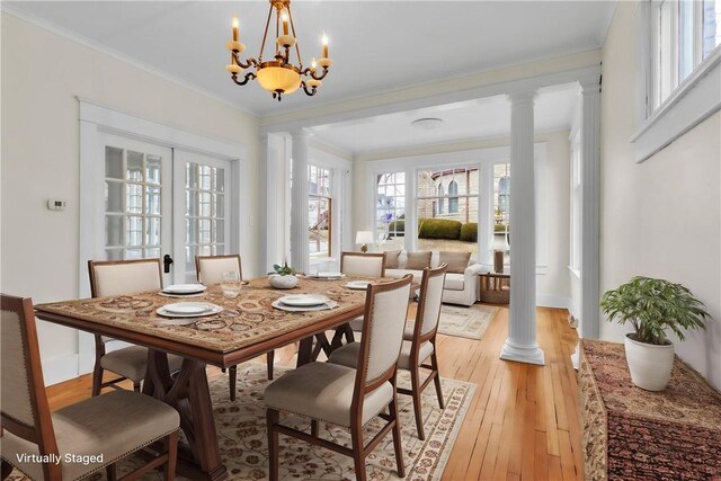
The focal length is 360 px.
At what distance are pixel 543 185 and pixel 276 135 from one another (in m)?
4.09

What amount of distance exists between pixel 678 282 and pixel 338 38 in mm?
2787

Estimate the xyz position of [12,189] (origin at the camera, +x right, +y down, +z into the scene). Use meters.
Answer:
(-2.48, -0.36, 2.56)

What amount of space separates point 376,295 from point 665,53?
1791 millimetres

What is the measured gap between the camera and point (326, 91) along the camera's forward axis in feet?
13.1

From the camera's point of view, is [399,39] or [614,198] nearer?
[614,198]

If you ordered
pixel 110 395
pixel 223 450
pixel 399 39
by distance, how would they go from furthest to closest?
1. pixel 399 39
2. pixel 223 450
3. pixel 110 395

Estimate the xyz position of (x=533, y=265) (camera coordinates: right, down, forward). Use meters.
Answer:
(1.57, 0.23, 3.26)

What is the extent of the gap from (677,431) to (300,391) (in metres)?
1.24

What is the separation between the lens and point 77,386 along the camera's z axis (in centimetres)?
272

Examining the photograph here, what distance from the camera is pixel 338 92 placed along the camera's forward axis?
4.01 m

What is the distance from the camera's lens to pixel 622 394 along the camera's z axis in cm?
108

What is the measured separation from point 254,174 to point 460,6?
10.2ft

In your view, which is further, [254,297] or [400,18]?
[400,18]

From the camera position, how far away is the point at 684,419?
92 cm

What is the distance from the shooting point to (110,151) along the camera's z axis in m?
3.29

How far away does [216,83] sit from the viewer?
3828 mm

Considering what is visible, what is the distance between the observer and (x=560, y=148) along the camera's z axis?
5430 mm

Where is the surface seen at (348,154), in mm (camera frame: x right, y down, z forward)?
(-233, -1684, 7059)

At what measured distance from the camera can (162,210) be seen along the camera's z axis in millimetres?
3705

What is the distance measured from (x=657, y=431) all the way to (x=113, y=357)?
239 centimetres

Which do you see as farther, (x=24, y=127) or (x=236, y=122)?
(x=236, y=122)

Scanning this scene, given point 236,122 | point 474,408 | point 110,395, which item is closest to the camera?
point 110,395
